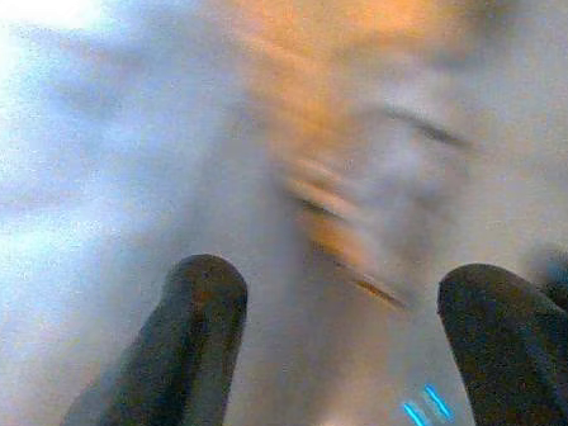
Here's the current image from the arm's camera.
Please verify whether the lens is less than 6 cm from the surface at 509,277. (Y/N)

N.

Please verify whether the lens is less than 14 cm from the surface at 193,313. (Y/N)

Y.

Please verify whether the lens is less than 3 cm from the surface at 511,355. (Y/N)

N.

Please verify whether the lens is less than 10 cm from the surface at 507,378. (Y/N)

Y.

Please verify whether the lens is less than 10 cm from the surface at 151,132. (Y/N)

N.

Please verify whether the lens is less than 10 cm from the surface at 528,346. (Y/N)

Y.

